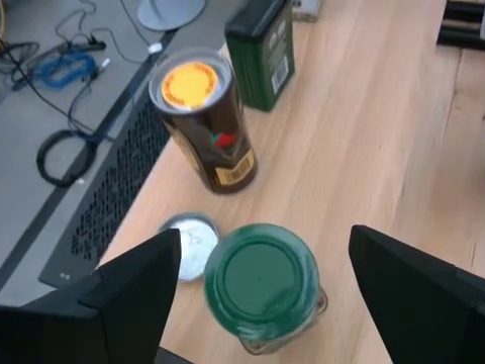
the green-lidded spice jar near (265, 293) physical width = 44 millimetres.
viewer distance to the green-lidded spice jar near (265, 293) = 123 millimetres.
